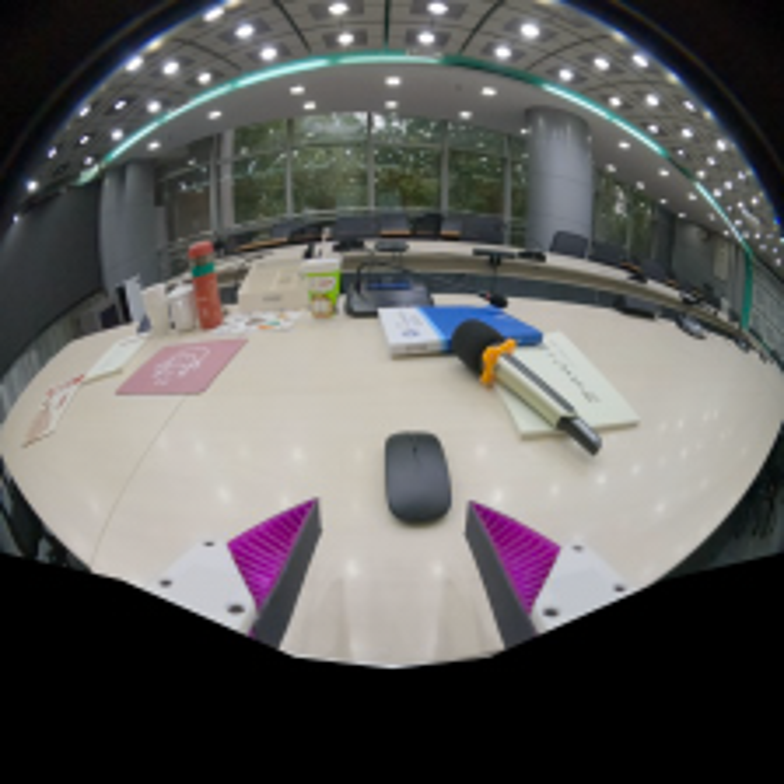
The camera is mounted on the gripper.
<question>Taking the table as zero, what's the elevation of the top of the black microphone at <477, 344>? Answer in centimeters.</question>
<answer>Measured up from the table, the highest point of the black microphone at <477, 344> is at 7.0cm.</answer>
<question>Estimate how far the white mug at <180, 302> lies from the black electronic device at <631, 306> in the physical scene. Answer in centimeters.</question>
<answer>Measured in 3D, the distance from the black electronic device at <631, 306> to the white mug at <180, 302> is 143.3cm.</answer>
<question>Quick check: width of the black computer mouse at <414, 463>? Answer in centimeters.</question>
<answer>The black computer mouse at <414, 463> measures 5.3cm across.</answer>
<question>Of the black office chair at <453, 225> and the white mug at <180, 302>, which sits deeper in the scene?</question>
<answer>In this photo, of the black office chair at <453, 225> and the white mug at <180, 302>, the more distant one is the black office chair.</answer>
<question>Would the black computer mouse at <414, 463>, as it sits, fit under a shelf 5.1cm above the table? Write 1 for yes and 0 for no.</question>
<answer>1</answer>
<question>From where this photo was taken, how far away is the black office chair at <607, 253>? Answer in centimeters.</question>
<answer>Measured from the camera, the black office chair at <607, 253> is 299.1cm away.</answer>
